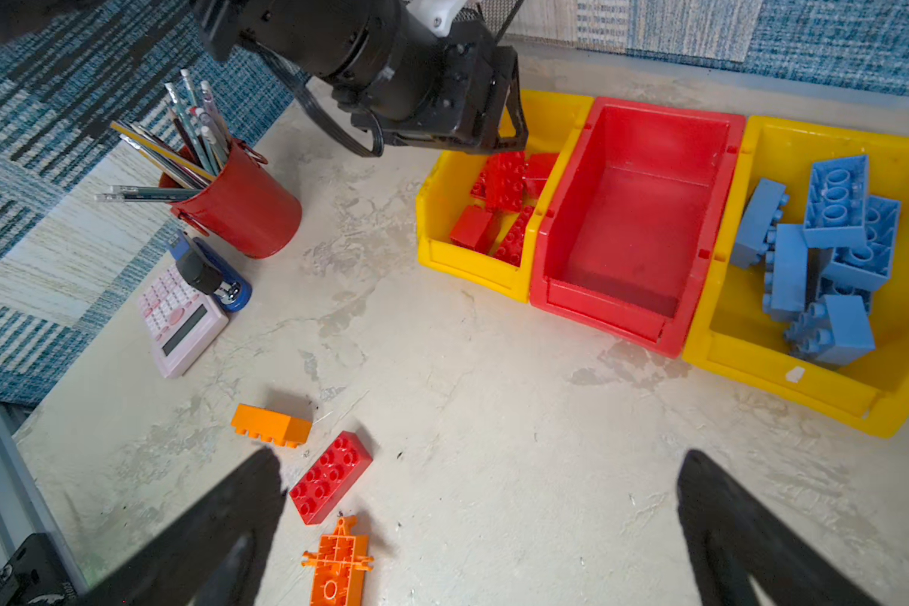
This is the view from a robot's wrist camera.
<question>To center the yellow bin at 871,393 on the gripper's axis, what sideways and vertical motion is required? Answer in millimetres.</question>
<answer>right by 239 and down by 94</answer>
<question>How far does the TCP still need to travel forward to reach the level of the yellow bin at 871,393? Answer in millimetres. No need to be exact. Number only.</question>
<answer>124</answer>
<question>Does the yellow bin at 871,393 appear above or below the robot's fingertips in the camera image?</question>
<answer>above</answer>
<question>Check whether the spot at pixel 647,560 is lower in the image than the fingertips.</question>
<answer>yes</answer>
